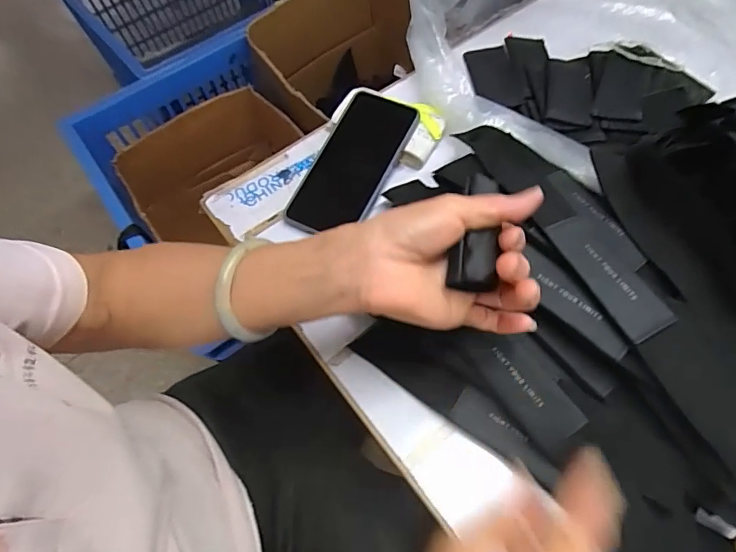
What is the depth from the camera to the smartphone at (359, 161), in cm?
49.6
